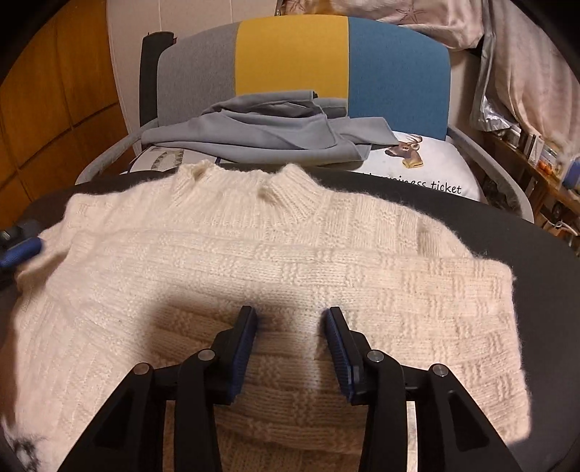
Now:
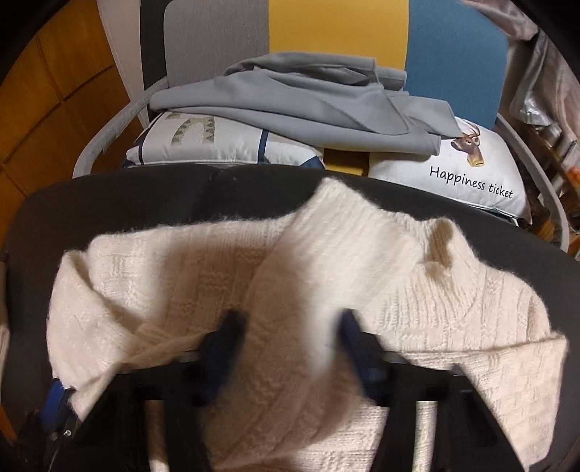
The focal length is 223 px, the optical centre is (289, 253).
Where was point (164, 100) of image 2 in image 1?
[151, 136]
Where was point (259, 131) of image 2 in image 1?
[214, 158]
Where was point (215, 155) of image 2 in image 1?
hidden
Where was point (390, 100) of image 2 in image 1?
[328, 123]
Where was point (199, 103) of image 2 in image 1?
[175, 138]
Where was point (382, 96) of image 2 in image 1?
[324, 122]
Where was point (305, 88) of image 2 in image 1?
[255, 123]
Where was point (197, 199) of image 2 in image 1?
hidden
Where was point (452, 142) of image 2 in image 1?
[387, 150]
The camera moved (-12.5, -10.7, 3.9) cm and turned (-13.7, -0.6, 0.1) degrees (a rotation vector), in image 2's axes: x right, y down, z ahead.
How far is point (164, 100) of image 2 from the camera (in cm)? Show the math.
Match in image 1: (151, 136)
Lens distortion: too large to triangulate
Depth ≈ 44.9 cm
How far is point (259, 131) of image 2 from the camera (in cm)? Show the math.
Match in image 1: (214, 158)
Lens distortion: too large to triangulate
Depth ≈ 39.9 cm
